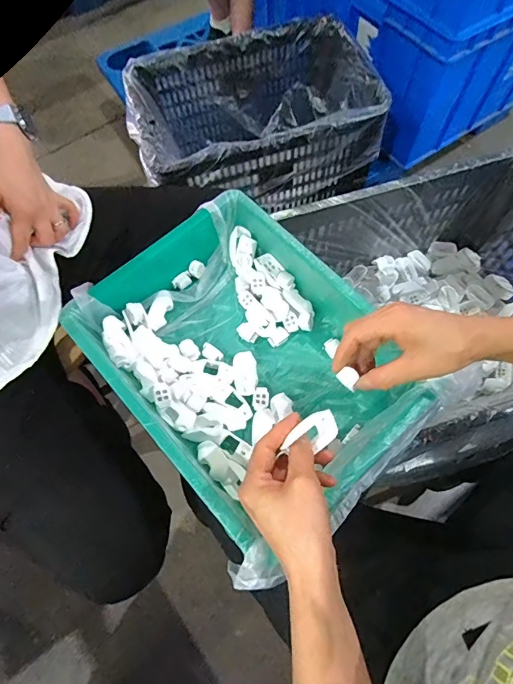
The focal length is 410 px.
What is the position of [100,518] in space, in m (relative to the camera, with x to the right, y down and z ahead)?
(-0.189, 0.214, 0.498)

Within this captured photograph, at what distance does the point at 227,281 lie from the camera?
55.0 centimetres

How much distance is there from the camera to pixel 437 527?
497 mm

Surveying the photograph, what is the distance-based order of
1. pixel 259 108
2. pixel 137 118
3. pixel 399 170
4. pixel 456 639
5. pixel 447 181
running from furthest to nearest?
pixel 399 170 → pixel 259 108 → pixel 137 118 → pixel 447 181 → pixel 456 639

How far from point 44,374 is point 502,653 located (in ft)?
1.715

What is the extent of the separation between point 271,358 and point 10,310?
33.8 centimetres

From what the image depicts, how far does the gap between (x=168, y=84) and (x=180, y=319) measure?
2.630ft

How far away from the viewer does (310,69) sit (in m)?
1.085

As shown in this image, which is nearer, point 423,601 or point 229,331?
point 423,601

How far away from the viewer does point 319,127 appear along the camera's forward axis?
870 mm

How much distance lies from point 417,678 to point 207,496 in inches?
8.92

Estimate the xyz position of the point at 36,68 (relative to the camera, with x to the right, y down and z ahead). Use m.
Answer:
(-0.821, -1.021, 1.539)

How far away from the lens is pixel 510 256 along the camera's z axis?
27.82 inches

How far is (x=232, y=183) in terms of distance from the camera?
943 mm

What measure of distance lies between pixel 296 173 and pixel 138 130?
0.365m

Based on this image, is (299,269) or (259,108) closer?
(299,269)

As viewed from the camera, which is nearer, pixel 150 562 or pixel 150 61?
pixel 150 562

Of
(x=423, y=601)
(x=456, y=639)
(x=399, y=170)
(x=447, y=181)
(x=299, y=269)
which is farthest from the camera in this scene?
(x=399, y=170)

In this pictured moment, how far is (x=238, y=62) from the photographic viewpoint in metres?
1.031

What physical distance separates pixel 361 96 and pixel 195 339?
80.4cm

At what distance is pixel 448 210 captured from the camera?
718 millimetres

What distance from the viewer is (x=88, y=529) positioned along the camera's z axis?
19.30 inches

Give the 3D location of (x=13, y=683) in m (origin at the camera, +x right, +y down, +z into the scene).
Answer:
(-0.520, 0.730, 0.882)
